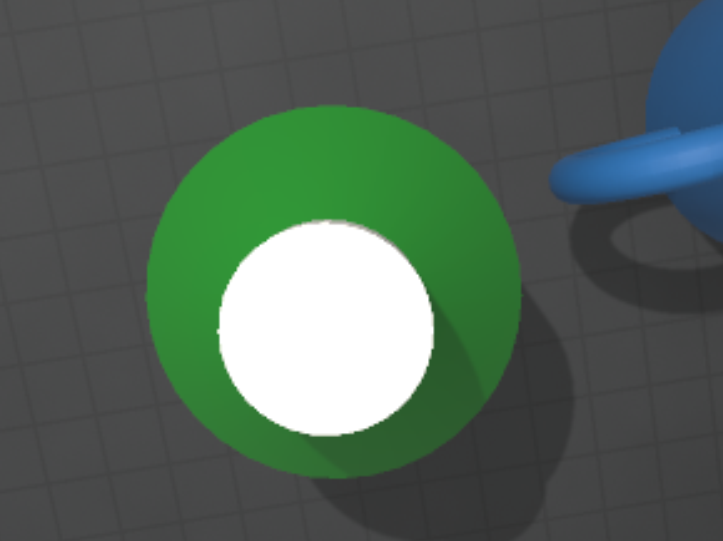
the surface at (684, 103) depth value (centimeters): 24.5
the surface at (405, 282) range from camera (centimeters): 14.7
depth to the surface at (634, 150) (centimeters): 19.4
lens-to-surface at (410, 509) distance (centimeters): 28.9
